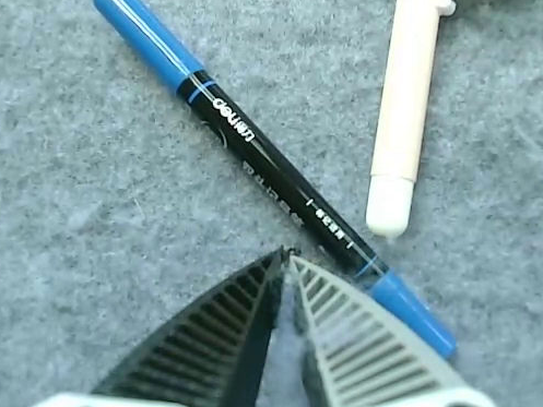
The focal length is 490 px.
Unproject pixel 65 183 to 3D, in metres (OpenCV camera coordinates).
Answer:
(-0.063, -0.006, 0.155)

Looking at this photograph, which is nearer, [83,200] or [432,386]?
[432,386]

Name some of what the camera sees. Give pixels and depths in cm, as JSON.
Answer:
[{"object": "cream pen", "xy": [408, 91], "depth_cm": 13.0}, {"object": "blue pen", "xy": [234, 135], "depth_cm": 13.7}]

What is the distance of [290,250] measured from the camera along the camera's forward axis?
13.9 centimetres

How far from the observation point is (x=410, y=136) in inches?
5.07

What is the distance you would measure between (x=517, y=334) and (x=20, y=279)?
0.142m

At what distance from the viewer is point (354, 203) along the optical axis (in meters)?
0.138

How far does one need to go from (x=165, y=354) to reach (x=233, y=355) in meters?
0.013

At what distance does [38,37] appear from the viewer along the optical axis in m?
0.163

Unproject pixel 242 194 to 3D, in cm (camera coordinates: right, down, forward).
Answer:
(-0.9, -0.3, 14.4)

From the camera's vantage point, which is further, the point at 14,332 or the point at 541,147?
the point at 14,332

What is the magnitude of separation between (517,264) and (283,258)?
0.062 metres

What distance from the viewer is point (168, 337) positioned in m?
0.099

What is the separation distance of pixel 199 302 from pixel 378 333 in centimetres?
4.0

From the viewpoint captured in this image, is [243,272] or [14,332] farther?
[14,332]

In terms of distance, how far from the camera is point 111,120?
0.507ft

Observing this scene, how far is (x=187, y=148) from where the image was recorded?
14.9cm

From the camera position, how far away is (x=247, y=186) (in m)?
0.144
